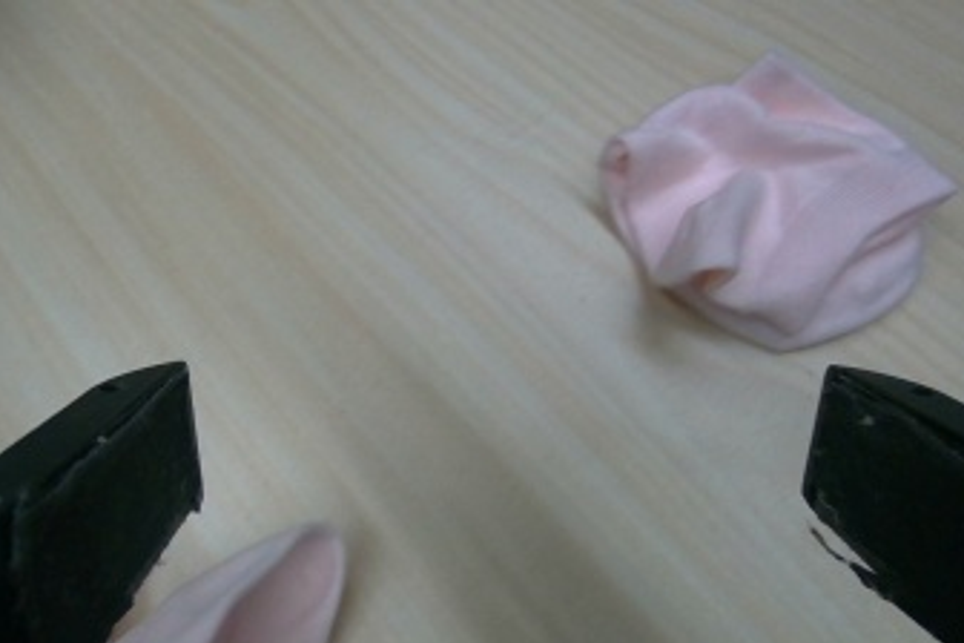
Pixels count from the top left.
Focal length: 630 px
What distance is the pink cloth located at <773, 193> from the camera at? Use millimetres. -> That's 181 mm.
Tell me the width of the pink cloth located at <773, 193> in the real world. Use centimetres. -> 9.0 cm
